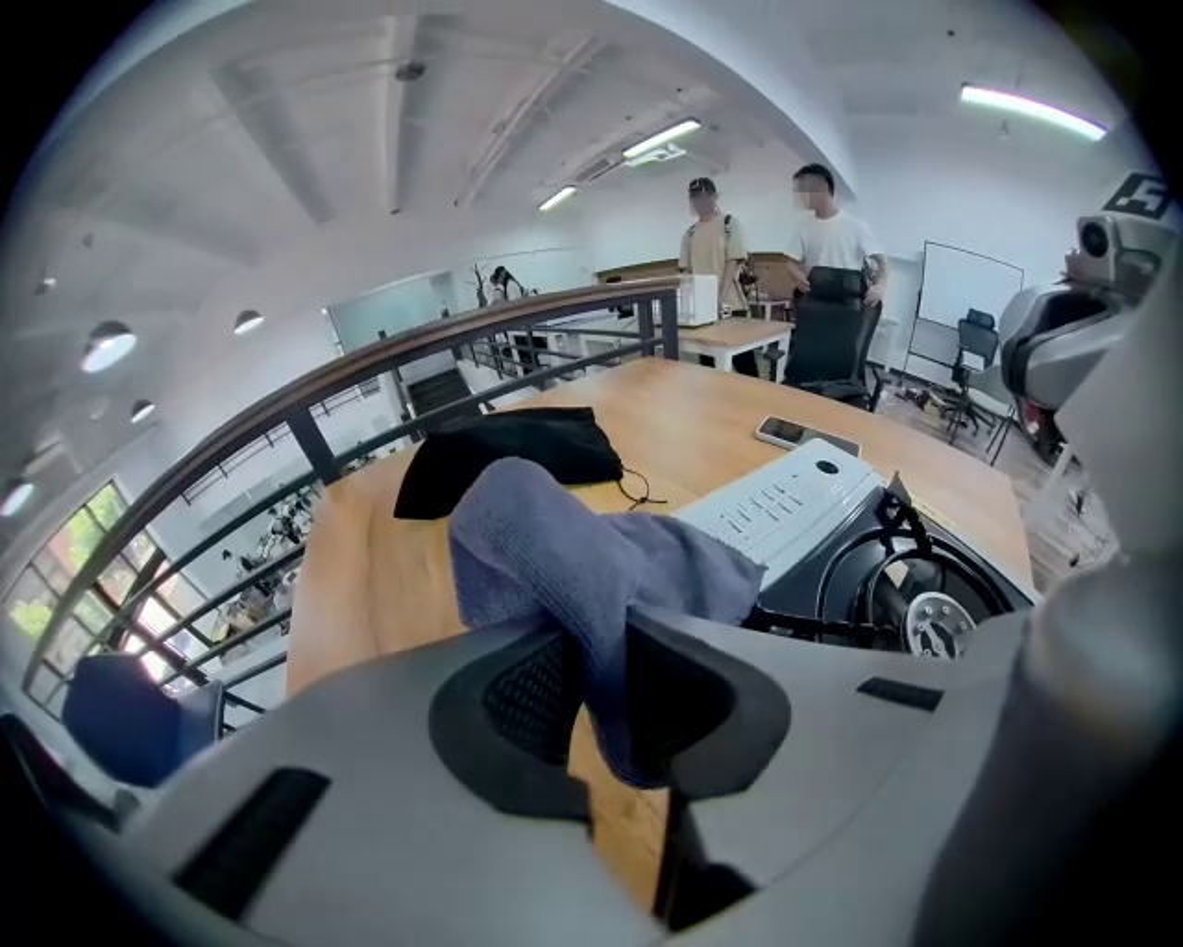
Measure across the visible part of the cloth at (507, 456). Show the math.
Physical size ≈ 28.3 cm
Edge pixels: (405, 478), (604, 436)
Size in pixels = √((604 − 405)² + (478 − 436)²) = 203 px
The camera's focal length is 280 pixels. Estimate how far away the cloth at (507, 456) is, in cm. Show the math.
Depth = focal length × physical size ÷ size in pixels = 280 × 28.3 ÷ 203 = 39.0 cm
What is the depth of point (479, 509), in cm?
10.2
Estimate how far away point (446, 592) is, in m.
0.259
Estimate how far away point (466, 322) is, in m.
0.626
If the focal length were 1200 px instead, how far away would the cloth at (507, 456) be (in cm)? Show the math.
Depth = focal length × physical size ÷ size in pixels = 1200 × 28.3 ÷ 203 = 167.3 cm
